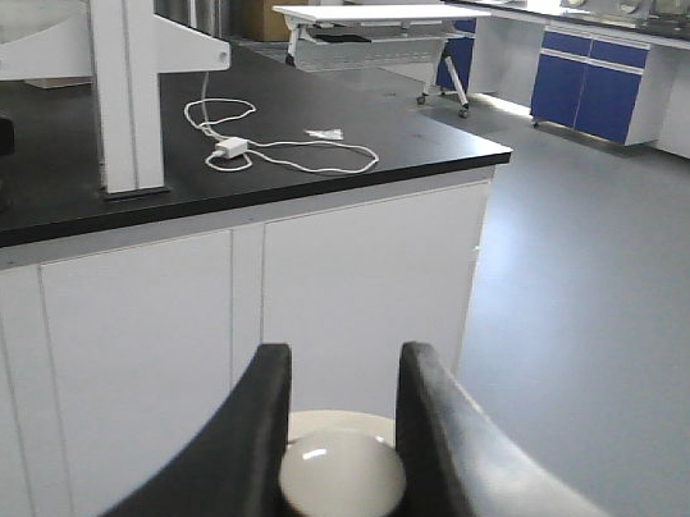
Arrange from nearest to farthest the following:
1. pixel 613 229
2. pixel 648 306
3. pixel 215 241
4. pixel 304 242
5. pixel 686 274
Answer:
pixel 215 241
pixel 304 242
pixel 648 306
pixel 686 274
pixel 613 229

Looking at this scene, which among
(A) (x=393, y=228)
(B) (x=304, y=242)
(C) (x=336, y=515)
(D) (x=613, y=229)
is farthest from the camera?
(D) (x=613, y=229)

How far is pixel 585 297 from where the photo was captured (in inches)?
90.83

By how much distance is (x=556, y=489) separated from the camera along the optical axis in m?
0.07

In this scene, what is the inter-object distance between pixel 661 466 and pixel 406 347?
1697 millimetres

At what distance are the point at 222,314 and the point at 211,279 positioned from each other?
0.07 metres

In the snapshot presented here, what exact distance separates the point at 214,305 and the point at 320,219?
0.762 feet

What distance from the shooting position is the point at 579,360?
6.397 ft

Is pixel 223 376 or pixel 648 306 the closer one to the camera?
pixel 223 376

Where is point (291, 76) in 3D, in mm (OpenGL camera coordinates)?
(-151, 517, -1760)

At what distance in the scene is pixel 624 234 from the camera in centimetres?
285.1

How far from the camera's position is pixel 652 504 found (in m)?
1.45

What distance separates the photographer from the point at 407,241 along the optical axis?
1.22 metres

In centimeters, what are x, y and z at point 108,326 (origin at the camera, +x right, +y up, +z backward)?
(-36.5, -10.6, -97.8)

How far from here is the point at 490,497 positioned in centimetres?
7.1

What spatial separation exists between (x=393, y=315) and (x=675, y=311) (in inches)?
56.78

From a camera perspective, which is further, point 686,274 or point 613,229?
point 613,229

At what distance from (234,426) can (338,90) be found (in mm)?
1632

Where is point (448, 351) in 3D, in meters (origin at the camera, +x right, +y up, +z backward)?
(0.236, -0.211, -1.436)

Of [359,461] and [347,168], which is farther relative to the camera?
[347,168]

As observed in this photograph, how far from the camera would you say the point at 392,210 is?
1167 mm

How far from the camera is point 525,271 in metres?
2.47

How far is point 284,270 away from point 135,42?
1.437 ft
